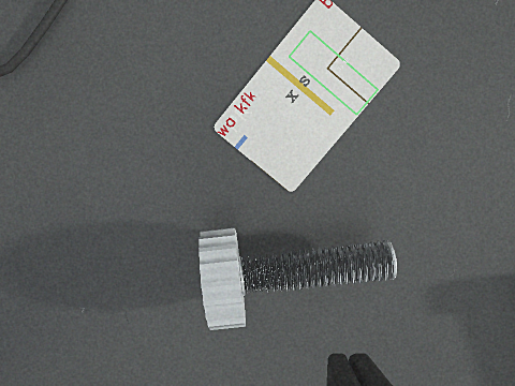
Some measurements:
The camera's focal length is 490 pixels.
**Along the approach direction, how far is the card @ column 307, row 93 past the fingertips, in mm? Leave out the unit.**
152

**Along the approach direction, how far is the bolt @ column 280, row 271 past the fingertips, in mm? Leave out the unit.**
119

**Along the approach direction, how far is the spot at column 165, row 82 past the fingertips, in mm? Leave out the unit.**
154

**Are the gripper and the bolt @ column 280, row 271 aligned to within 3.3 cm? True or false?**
True.

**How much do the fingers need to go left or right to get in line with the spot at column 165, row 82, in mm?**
left 58

